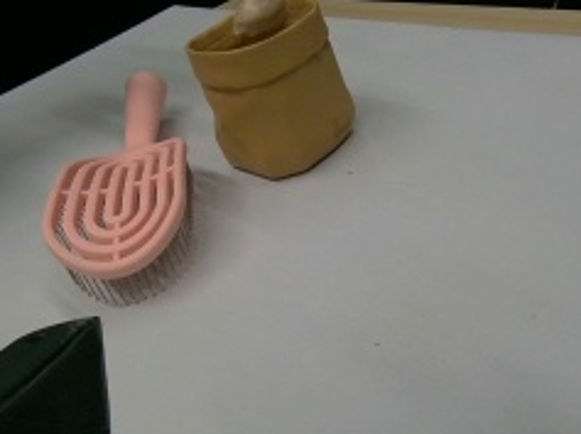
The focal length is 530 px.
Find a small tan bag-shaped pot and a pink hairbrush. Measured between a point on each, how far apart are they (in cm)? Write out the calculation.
Small tan bag-shaped pot: pixel (280, 99), depth ~ 28.0 cm
Pink hairbrush: pixel (116, 217), depth ~ 26.2 cm
Offset in the image plane ~ 10.3 cm
Depth offset = 28.0 - 26.2 = 1.8 cm
Total distance = sqrt(offset in the image plane**2 + depth offset**2) = sqrt(10.3**2 + 1.8**2) = 10.5 cm
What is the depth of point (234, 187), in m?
0.32
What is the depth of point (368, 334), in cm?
21.6
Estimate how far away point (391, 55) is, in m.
0.41
